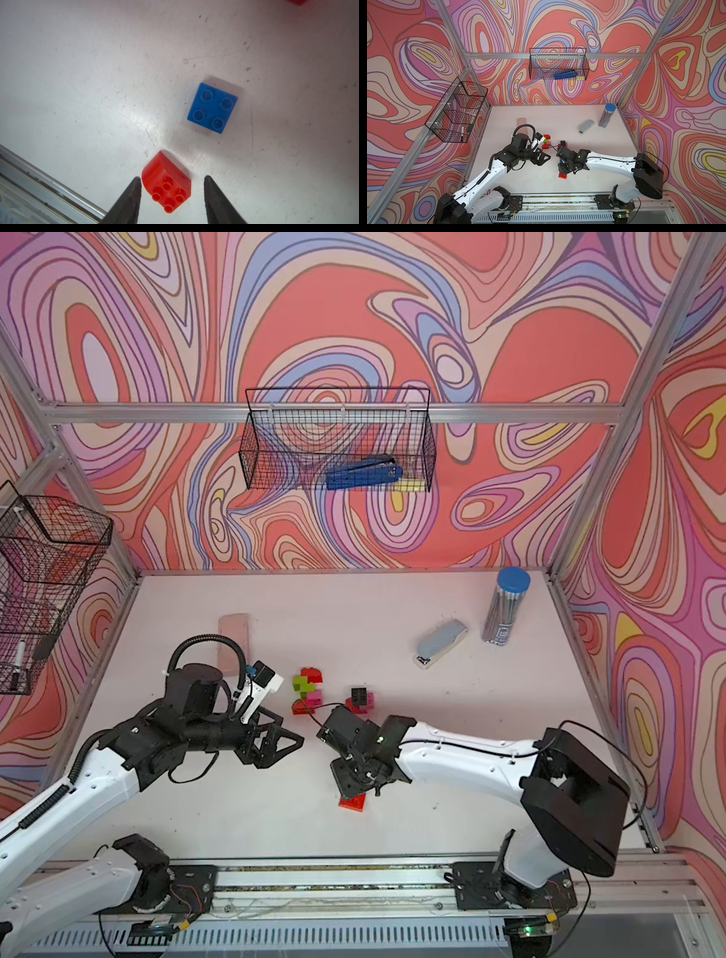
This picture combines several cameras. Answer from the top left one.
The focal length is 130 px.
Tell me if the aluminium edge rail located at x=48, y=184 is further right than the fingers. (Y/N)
N

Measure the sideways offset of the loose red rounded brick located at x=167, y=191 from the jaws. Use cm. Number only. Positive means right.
-0.7

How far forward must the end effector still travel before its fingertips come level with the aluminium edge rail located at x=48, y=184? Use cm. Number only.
5.2

